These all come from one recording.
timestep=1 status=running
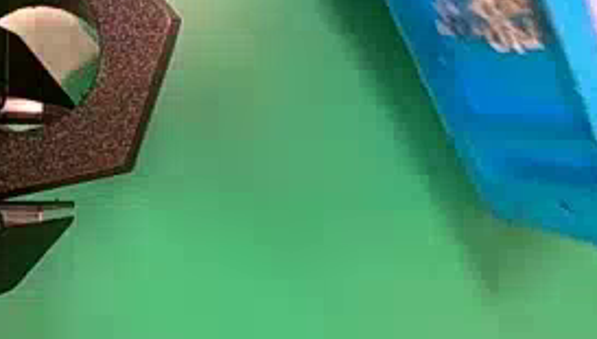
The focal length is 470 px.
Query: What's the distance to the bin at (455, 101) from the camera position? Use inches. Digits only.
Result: 11.4
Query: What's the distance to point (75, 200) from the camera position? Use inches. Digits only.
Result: 8.8
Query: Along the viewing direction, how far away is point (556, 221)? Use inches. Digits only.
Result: 11.1
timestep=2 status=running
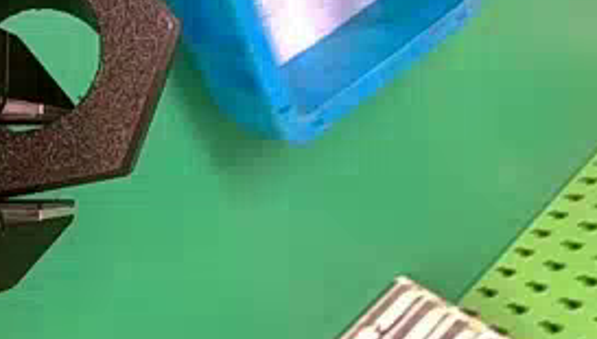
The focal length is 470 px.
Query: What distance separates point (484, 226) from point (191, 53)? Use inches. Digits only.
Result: 21.8
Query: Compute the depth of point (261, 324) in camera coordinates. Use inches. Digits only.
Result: 20.8
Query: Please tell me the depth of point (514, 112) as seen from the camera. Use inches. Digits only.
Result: 28.0
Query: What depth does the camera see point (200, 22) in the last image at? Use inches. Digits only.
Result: 14.0
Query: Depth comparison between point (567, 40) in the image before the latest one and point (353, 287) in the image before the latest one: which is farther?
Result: point (353, 287) in the image before the latest one
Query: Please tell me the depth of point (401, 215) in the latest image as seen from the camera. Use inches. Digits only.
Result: 24.5
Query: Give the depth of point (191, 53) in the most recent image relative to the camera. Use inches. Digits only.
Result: 15.4
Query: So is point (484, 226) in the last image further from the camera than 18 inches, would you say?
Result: Yes.
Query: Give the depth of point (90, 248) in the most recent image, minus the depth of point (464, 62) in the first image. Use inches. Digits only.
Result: 4.2
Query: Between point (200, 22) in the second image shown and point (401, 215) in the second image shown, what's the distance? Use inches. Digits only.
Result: 14.9
